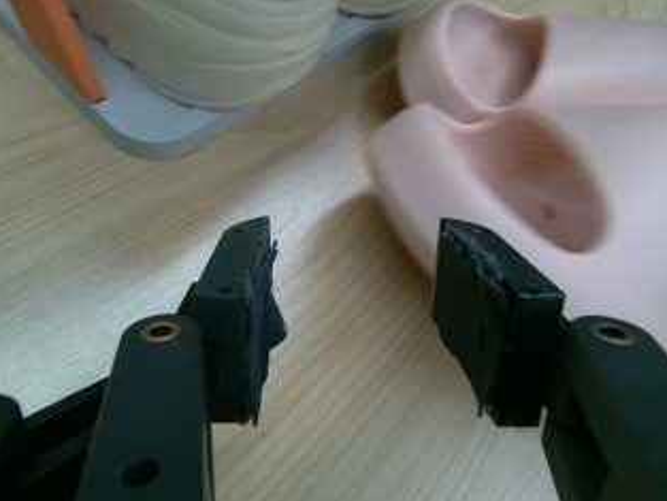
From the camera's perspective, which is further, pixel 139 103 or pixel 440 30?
pixel 440 30

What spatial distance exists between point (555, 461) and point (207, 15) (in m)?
0.16

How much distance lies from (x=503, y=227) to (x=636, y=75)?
0.11m

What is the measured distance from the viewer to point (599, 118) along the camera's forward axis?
0.20 meters

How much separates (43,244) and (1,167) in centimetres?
3.5

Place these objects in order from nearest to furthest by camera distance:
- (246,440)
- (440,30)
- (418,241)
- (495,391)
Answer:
(495,391) → (246,440) → (418,241) → (440,30)

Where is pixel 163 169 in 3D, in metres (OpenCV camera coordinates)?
(-0.069, -0.033, 0.184)

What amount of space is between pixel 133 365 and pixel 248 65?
0.450 ft

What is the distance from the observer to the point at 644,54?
21.3 cm

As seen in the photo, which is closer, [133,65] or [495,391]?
[495,391]

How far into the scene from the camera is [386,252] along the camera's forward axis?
20.5 centimetres

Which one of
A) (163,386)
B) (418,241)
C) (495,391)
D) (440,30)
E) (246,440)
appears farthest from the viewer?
(440,30)

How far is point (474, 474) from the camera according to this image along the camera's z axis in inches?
6.97

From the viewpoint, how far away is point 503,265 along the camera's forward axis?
85 mm

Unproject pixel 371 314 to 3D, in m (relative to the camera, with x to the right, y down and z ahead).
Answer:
(0.015, 0.026, 0.190)

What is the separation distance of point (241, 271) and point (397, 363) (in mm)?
118

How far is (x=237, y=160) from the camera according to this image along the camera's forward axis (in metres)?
0.20

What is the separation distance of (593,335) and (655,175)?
5.61 inches

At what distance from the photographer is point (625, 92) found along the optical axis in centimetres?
21.3

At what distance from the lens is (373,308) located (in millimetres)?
191

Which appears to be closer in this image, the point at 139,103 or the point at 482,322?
the point at 482,322

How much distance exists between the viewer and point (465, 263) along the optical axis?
0.09 metres

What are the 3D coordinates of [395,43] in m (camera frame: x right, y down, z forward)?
(0.035, -0.119, 0.267)
